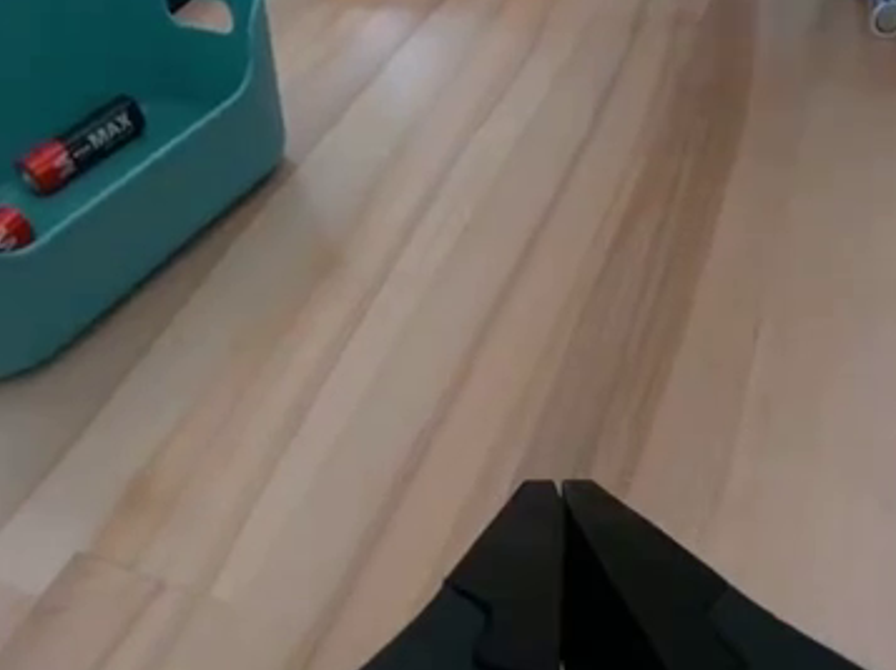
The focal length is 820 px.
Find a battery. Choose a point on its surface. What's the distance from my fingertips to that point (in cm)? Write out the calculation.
Where the fingertips would meet: at (552, 518), depth ~ 11.0 cm
Battery: at (79, 146), depth ~ 29.2 cm
Ahead = object depth - fingertip depth = 29.2 - 11.0 = 18.2 cm
Right of the fingertips ~ -15.4 cm
Down from the fingertips ~ -10.2 cm
Straight-line distance = sqrt(ahead**2 + right**2 + down**2) = sqrt(18.2**2 + (-15.4)**2 + (-10.2)**2) = 25.9 cm
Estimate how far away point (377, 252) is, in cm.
25.0
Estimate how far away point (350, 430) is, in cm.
20.4
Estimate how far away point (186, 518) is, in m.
0.192
